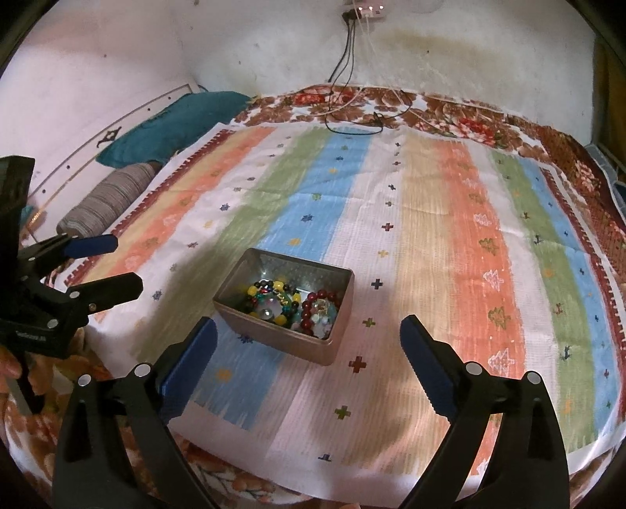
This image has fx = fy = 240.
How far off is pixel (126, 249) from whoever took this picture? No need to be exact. approx. 42 centimetres
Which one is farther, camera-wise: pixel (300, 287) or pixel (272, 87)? pixel (272, 87)
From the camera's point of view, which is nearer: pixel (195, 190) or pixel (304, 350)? pixel (304, 350)
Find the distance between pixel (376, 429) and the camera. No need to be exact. approx. 18 centimetres
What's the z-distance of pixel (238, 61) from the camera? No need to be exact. approx. 85 centimetres
